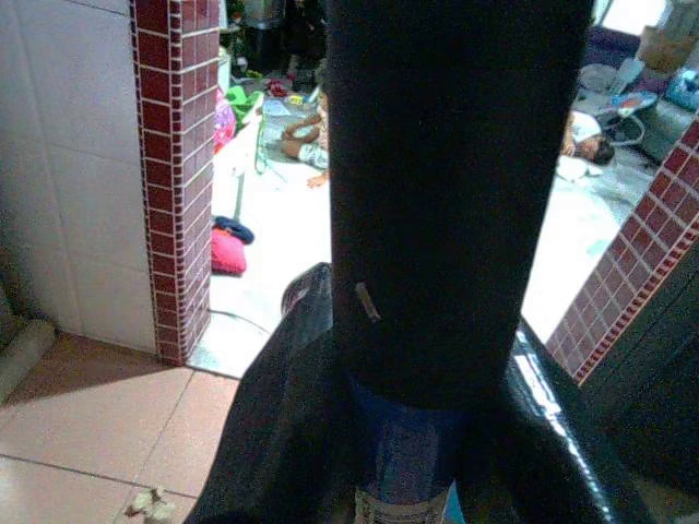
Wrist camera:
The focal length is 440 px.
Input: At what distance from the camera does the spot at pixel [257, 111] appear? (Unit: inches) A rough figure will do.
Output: Roughly 52 in.
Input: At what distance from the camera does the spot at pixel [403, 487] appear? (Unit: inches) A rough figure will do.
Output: Roughly 3 in.
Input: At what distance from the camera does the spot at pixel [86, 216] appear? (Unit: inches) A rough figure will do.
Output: Roughly 34 in.
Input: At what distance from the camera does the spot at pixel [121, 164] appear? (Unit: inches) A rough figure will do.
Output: Roughly 31 in.
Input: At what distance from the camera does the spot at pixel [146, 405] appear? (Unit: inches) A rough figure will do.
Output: Roughly 38 in.
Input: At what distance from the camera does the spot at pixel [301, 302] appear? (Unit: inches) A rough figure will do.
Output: Roughly 3 in.
